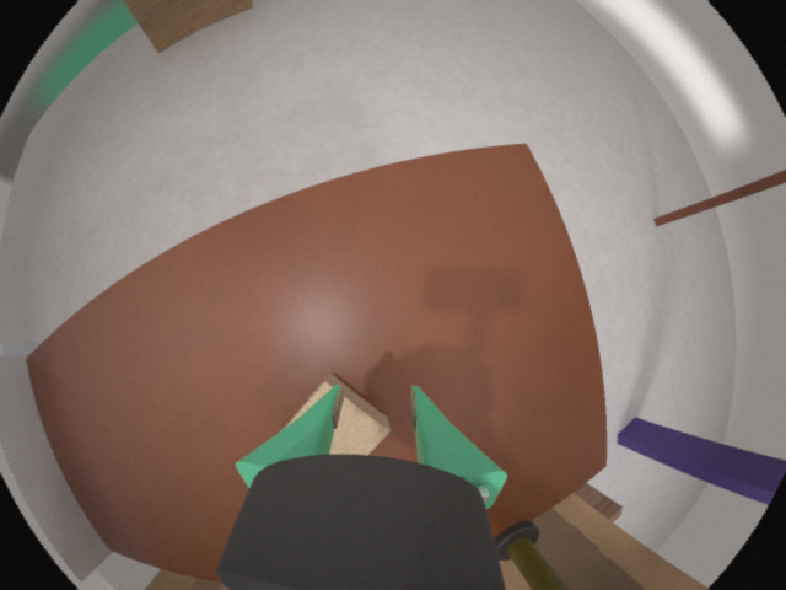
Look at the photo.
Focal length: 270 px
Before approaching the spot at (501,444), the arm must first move 15.7 cm to the right and 18.7 cm down.
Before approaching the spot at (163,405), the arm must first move 31.9 cm to the left and 13.0 cm down.
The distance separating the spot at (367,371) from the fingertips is 15.1 cm.
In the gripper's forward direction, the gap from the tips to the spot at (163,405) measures 7.5 cm.
